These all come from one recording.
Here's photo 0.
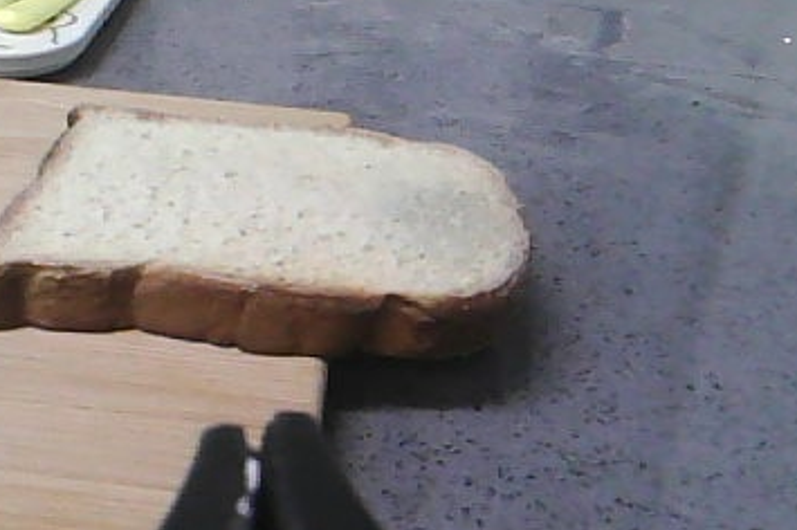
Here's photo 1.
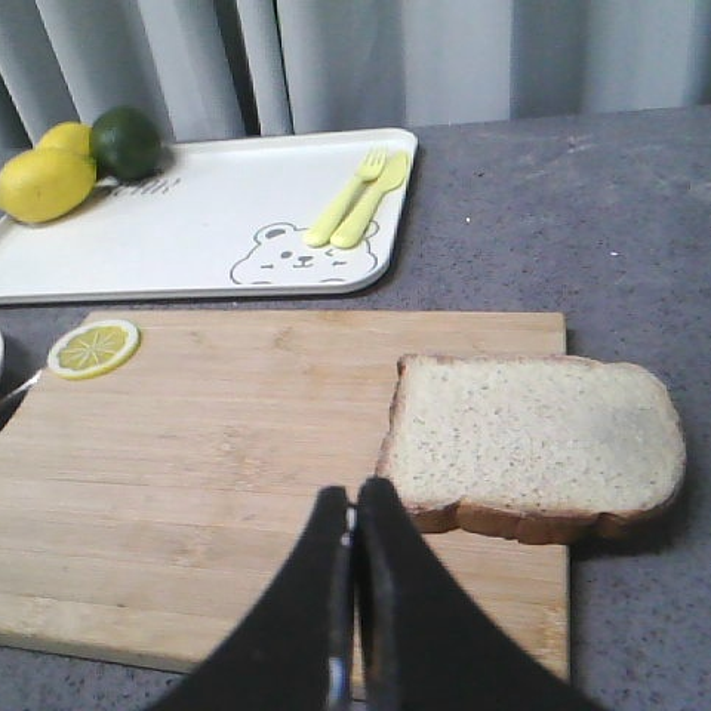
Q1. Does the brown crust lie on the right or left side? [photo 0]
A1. Left.

